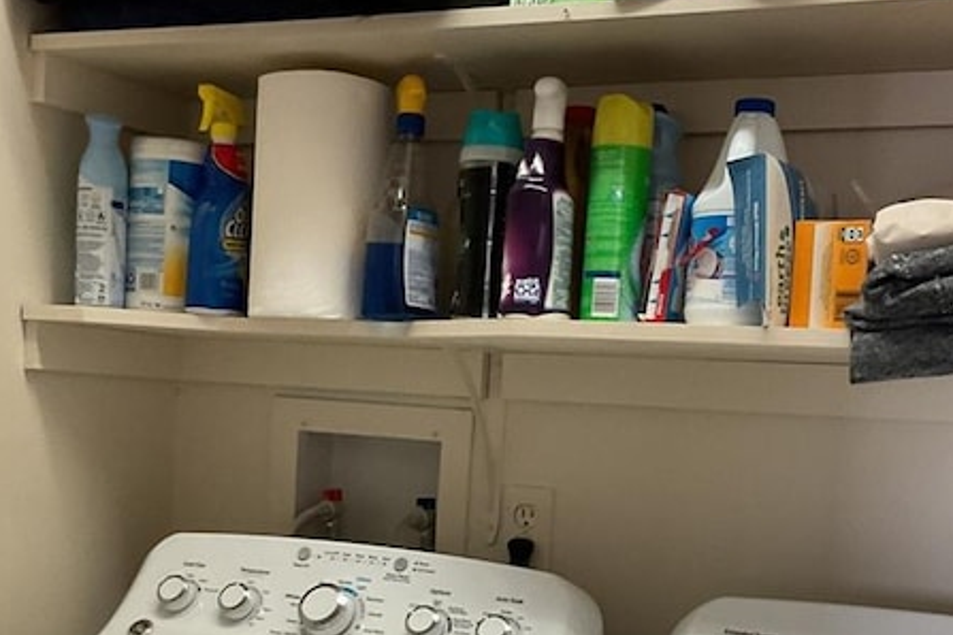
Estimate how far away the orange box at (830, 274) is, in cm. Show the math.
Opposite edges: (830, 219), (830, 330)
Real size ~ 10.2 cm
Size in pixels = 330 - 219 = 111 px
Focal length ~ 1420 px
Depth = focal length * real size / size in pixels = 1420 * 10.2 / 111 = 130.5 cm
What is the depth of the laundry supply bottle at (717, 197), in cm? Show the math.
Opposite edges: (764, 96), (697, 324)
Real size ~ 22.6 cm
Size in pixels = sqrt((764 - 697)**2 + (324 - 96)**2) = 238 px
Depth = focal length * real size / size in pixels = 1420 * 22.6 / 238 = 134.8 cm
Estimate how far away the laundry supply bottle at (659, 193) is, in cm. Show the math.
Opposite edges: (660, 103), (647, 291)
Real size ~ 20.1 cm
Size in pixels = sqrt((660 - 647)**2 + (291 - 103)**2) = 188 px
Depth = focal length * real size / size in pixels = 1420 * 20.1 / 188 = 151.8 cm
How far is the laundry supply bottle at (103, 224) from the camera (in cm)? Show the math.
Opposite edges: (103, 117), (98, 308)
Real size ~ 21.8 cm
Size in pixels = sqrt((103 - 98)**2 + (308 - 117)**2) = 191 px
Depth = focal length * real size / size in pixels = 1420 * 21.8 / 191 = 162.1 cm
